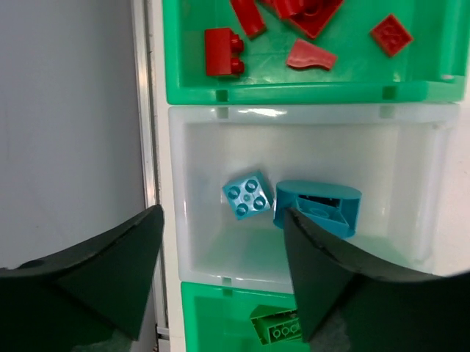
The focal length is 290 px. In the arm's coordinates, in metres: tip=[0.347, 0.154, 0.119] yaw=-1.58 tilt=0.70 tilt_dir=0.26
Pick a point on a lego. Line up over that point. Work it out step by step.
Lego: pixel (392, 37)
Spot straight below the gripper: (252, 176)
Offset right in the image: about 0.095 m
Offset up in the image: about 0.103 m
Image right, in the arm's axes = (cos(yaw), sin(yaw)) = (cos(-1.58), sin(-1.58)) = (-0.009, -1.000)
Image up, in the arm's axes = (-sin(yaw), cos(yaw)) = (1.000, -0.009)
Move = offset right * image right + offset up * image up = 0.095 * (-0.009, -1.000) + 0.103 * (1.000, -0.009) = (0.102, -0.096) m
Goal = tip + move = (0.347, 0.154) + (0.102, -0.096) = (0.449, 0.058) m
Length of the move = sqrt(0.102^2 + (-0.096)^2) = 0.140 m
Lined up before the move (within 0.02 m)? 0.140 >= 0.02, so no
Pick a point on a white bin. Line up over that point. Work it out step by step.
White bin: pixel (384, 150)
Spot straight below the gripper: (252, 176)
Offset right in the image: about 0.101 m
Offset up in the image: about 0.023 m
Image right, in the arm's axes = (cos(yaw), sin(yaw)) = (cos(-1.58), sin(-1.58)) = (-0.009, -1.000)
Image up, in the arm's axes = (-sin(yaw), cos(yaw)) = (1.000, -0.009)
Move = offset right * image right + offset up * image up = 0.101 * (-0.009, -1.000) + 0.023 * (1.000, -0.009) = (0.022, -0.101) m
Goal = tip + move = (0.347, 0.154) + (0.022, -0.101) = (0.369, 0.053) m
Length of the move = sqrt(0.022^2 + (-0.101)^2) = 0.103 m
Lined up before the move (within 0.02 m)? 0.103 >= 0.02, so no
